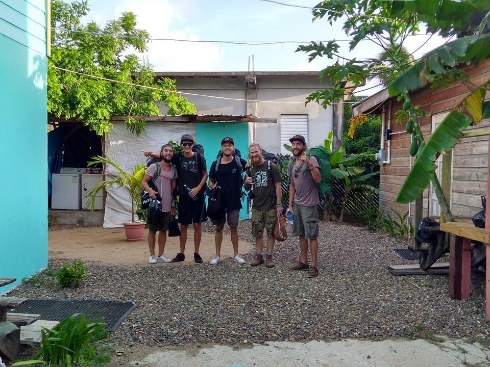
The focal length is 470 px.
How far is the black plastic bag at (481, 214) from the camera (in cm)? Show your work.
Edge pixels: (481, 195), (480, 227)
Real span ≈ 35.0 cm
Span in pixels = √((481 - 480)² + (227 - 195)²) = 32 px
Distance = focal length · real span / span in pixels = 470 · 35.0 / 32 = 514.1 cm
